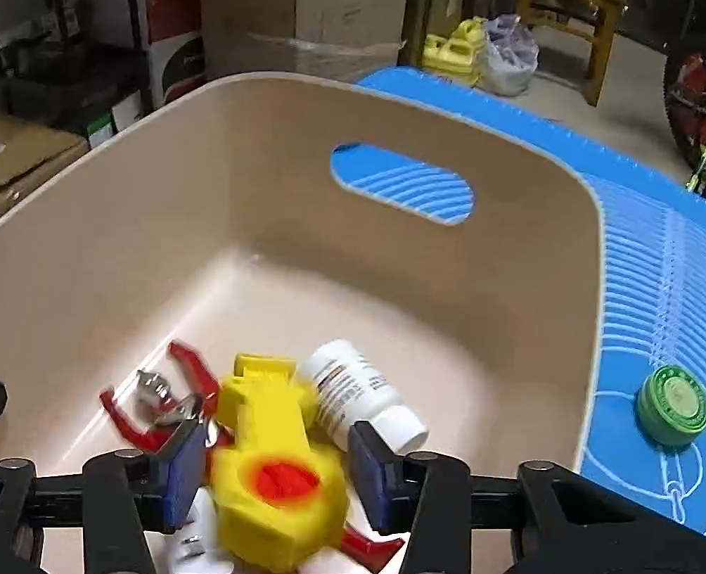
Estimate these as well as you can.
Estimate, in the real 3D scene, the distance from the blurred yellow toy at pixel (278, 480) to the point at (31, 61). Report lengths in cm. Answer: My estimate is 108.1 cm.
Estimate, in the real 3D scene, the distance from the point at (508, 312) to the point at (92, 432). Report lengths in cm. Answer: My estimate is 22.1 cm.
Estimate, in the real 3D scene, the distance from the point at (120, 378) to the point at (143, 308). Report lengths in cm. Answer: My estimate is 4.0 cm.
